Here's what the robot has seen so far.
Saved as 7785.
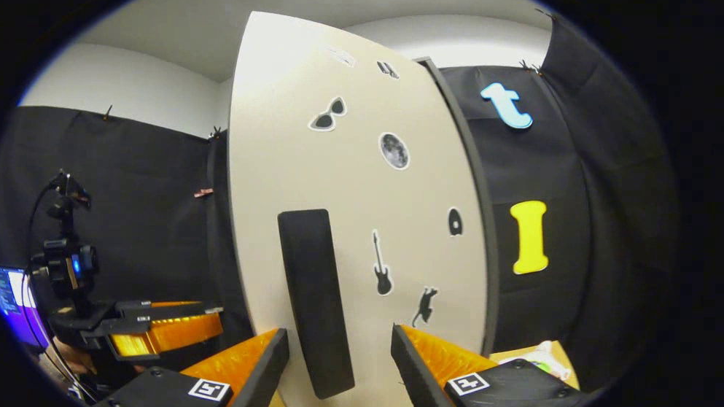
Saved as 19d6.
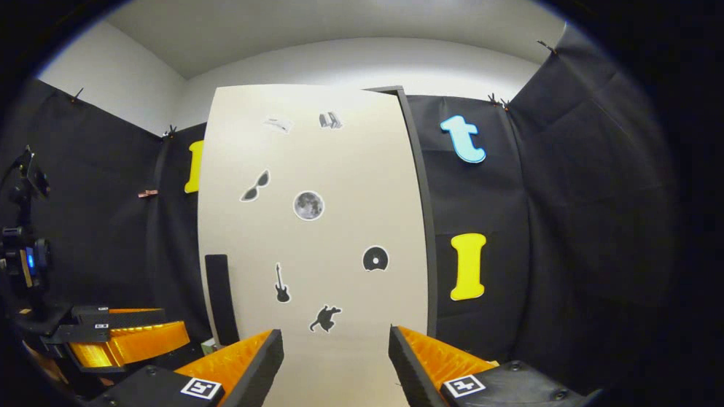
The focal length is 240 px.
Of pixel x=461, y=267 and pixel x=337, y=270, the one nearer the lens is pixel x=337, y=270.
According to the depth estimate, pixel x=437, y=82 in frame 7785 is 41 centimeters from the camera.
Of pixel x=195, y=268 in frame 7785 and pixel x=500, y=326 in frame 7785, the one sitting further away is pixel x=195, y=268 in frame 7785.
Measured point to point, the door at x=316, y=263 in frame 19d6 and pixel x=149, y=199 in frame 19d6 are 122 centimeters apart.
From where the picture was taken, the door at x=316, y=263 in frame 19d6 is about 37 centimeters away.
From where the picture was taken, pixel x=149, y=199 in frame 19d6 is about 89 centimeters away.
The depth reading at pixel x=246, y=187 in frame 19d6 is 37 centimeters.
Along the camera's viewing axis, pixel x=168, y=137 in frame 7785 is 100 centimeters out.
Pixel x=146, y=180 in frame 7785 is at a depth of 85 centimeters.
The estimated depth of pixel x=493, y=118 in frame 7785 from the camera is 86 centimeters.
